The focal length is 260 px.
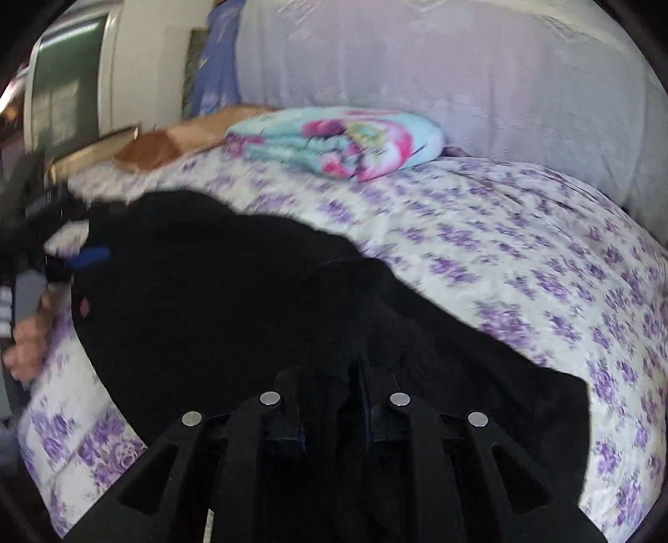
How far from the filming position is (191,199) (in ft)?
0.778

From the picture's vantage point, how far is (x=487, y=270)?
0.281 m

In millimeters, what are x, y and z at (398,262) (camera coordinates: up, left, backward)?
(24, -68, -270)

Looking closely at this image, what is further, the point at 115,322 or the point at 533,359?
the point at 533,359

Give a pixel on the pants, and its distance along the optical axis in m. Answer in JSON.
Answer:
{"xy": [217, 301], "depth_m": 0.165}

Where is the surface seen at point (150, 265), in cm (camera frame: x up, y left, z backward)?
(1.6, 15.7, -17.7)

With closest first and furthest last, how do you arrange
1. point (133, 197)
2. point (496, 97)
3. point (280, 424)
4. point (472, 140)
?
point (280, 424), point (133, 197), point (496, 97), point (472, 140)

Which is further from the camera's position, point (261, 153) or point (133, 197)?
point (261, 153)

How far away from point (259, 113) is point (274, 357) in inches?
35.38

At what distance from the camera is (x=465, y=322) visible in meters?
0.211

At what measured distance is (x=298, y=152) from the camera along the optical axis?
0.460 meters

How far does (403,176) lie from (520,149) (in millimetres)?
381

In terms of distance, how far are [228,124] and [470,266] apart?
2.550ft

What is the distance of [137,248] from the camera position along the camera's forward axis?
0.188 metres

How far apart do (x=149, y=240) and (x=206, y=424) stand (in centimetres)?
20.8

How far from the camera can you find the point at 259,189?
370 mm

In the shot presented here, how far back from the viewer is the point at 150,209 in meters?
0.228

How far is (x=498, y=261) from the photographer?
0.302 metres
